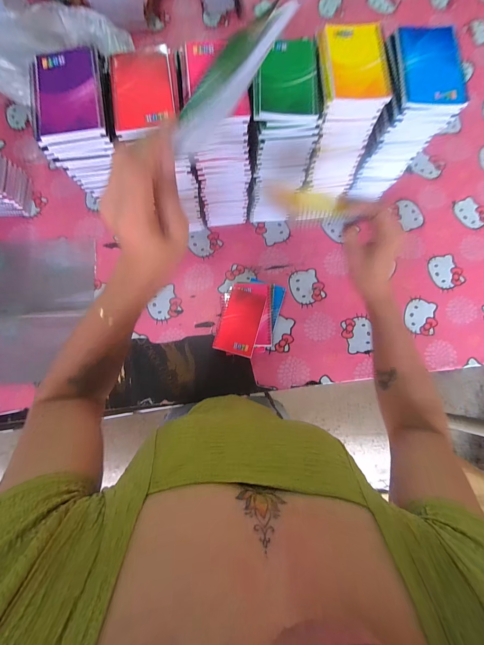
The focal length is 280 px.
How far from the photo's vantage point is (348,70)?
0.384 m

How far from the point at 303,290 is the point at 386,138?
0.298 metres

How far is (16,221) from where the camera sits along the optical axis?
63.8 cm

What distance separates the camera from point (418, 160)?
673 mm

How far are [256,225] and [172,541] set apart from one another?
23.50 inches

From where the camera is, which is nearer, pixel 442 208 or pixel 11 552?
pixel 11 552

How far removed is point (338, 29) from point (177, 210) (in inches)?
16.61

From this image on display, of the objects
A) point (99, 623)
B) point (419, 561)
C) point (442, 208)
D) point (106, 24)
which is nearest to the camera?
point (99, 623)

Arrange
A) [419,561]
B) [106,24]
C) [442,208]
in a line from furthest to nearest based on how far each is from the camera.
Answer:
[442,208], [106,24], [419,561]

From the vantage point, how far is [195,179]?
0.486 m

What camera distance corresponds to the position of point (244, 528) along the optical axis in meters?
0.195

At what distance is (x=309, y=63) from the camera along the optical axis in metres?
0.396

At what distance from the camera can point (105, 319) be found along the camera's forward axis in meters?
0.305

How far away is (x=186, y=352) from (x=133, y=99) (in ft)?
1.399

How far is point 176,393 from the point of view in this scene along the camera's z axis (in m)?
0.576

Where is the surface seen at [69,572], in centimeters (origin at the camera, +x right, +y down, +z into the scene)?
(-10.4, 15.0, 16.5)

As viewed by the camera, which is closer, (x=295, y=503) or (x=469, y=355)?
(x=295, y=503)

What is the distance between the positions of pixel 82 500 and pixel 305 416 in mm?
1350

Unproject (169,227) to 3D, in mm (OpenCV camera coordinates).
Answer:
(-61, -81, 234)

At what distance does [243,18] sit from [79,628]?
1192 millimetres

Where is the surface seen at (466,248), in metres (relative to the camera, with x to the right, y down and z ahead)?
(0.523, -0.172, 0.642)

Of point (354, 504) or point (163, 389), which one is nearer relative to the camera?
point (354, 504)

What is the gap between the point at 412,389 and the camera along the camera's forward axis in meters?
0.389
